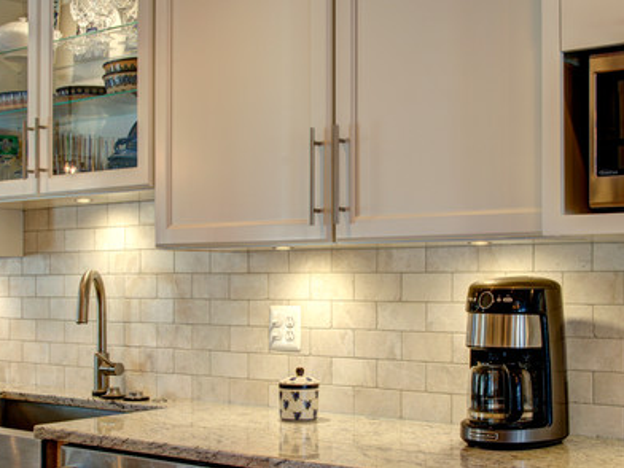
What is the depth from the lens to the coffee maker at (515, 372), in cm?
204.5
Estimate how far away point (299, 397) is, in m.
2.463
